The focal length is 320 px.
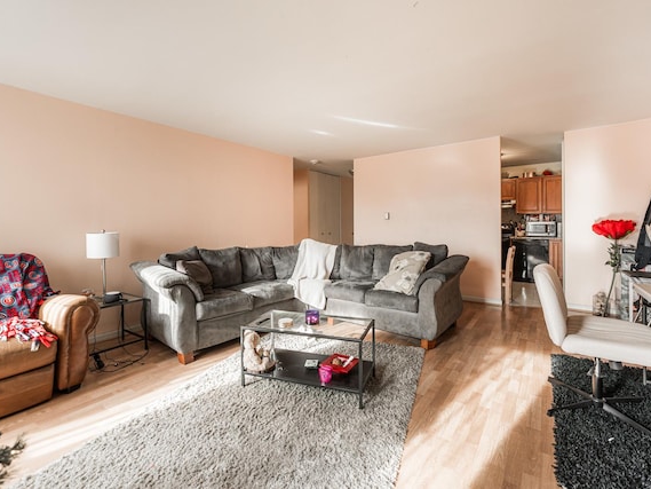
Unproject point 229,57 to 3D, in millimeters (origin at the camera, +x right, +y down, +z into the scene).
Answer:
(-691, -1343, 2327)

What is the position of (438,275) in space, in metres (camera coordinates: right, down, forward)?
(1.05, 0.29, 2.94)

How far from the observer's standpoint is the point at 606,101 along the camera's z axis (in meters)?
3.07

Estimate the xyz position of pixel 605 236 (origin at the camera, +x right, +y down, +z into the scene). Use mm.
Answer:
(3252, -92, 3625)

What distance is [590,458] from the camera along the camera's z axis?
153 cm

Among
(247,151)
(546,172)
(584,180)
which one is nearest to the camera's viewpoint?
(584,180)

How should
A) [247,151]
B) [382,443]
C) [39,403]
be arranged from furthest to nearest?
[247,151]
[39,403]
[382,443]

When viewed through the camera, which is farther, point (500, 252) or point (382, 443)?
point (500, 252)

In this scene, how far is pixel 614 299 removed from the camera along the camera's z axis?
3833 millimetres

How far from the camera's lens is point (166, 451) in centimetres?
168

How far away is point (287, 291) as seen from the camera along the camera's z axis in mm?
3689

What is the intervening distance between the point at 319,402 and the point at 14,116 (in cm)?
350

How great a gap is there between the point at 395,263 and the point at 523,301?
95.1 inches

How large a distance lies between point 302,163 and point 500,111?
12.1 ft

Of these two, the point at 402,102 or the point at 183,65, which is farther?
the point at 402,102

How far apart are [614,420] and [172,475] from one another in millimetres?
2386

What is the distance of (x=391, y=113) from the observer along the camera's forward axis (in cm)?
344

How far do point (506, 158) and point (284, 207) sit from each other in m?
4.11

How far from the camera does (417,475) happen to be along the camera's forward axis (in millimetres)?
1489

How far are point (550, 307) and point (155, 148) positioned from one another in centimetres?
416

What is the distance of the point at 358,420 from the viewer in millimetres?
1895

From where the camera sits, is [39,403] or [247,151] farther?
[247,151]

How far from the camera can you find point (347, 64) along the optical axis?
240cm
